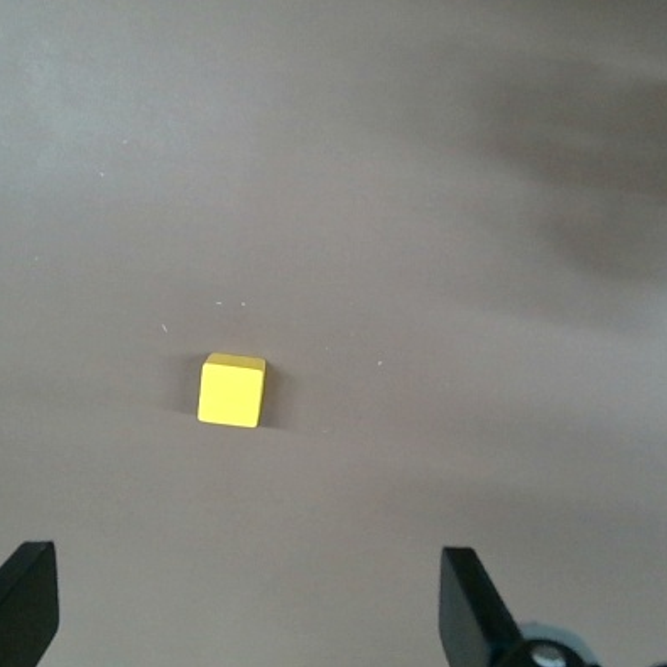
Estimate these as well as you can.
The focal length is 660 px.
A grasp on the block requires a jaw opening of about 0.053 meters.
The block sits 0.541 meters from the camera.
